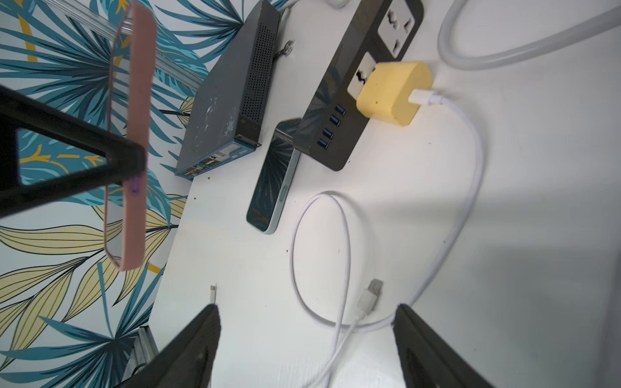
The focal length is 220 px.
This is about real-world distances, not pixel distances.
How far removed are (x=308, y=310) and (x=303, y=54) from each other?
0.351 m

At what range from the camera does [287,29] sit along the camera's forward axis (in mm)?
449

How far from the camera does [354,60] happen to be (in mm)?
176

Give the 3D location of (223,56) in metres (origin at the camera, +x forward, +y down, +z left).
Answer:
(0.550, -0.317, 0.206)

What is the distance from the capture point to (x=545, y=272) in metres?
0.101

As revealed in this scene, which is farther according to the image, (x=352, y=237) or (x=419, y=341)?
(x=352, y=237)

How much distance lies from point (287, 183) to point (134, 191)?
16.8 cm

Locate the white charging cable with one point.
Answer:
[345,256]

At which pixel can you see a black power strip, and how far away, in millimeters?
[340,111], 190 millimeters

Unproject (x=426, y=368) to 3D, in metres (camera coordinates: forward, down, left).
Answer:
(0.071, 0.054, -0.040)

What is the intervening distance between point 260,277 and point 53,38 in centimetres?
79.4

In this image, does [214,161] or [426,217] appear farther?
[214,161]

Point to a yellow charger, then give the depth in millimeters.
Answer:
(393, 93), 163 millimeters

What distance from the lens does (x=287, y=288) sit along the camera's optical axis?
22.6 centimetres

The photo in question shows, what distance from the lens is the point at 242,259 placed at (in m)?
0.312

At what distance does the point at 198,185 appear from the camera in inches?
23.66

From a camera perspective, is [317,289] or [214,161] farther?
[214,161]

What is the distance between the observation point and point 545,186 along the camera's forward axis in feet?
0.359

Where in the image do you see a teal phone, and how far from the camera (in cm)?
[272,188], 28.6 cm

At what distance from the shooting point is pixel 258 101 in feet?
1.317

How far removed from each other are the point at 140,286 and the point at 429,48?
81.0cm
